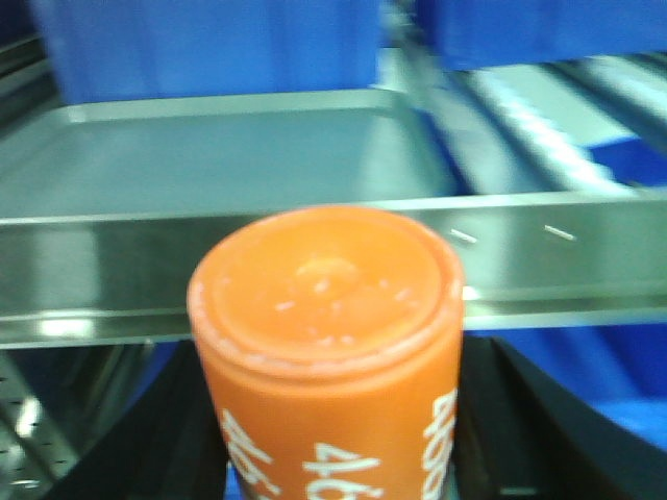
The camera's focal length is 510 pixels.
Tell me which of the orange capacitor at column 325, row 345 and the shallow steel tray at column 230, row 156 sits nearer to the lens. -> The orange capacitor.
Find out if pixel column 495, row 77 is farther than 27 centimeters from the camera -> Yes.
